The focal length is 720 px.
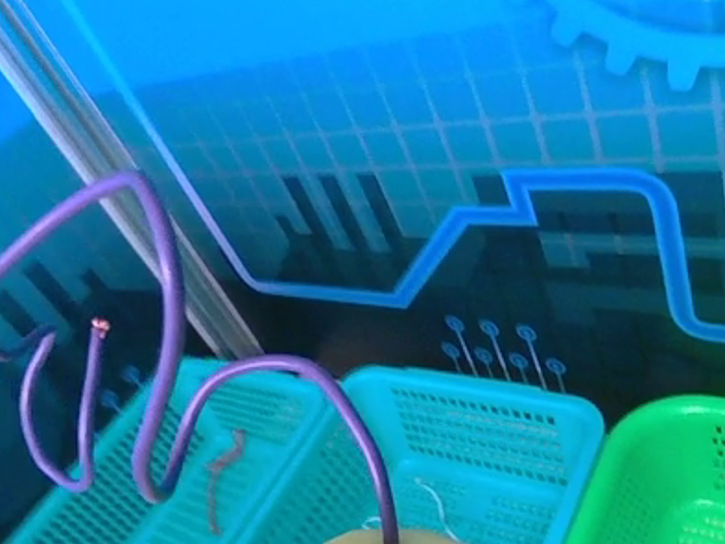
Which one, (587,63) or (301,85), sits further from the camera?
(301,85)

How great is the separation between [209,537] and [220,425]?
141mm

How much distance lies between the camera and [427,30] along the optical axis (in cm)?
47.3

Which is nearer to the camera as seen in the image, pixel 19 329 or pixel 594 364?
pixel 594 364

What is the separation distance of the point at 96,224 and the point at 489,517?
0.50 m

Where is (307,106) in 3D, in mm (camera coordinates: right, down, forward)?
(-43, -131, 579)

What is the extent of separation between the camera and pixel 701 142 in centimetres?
42.2

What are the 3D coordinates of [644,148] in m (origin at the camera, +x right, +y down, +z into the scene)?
(0.175, -0.077, 0.445)

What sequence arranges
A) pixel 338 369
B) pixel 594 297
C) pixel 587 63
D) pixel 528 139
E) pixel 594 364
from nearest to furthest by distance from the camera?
pixel 587 63 → pixel 528 139 → pixel 594 297 → pixel 594 364 → pixel 338 369

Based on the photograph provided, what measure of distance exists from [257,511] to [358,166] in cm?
30.6

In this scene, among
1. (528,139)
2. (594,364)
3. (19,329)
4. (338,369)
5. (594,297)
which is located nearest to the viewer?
(528,139)

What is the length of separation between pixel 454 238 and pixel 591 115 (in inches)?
6.86

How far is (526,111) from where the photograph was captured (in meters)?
0.47

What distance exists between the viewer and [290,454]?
65.1 centimetres

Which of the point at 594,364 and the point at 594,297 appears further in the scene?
the point at 594,364

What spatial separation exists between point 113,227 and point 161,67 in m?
0.22

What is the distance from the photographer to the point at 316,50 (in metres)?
0.53

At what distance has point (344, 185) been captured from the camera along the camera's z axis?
0.62 m

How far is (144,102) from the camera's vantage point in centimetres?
69.1

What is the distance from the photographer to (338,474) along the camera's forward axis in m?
0.67

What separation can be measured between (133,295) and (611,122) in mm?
569

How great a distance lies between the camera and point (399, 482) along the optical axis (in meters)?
0.71

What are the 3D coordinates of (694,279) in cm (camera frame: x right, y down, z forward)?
(23.1, 0.5, 49.3)
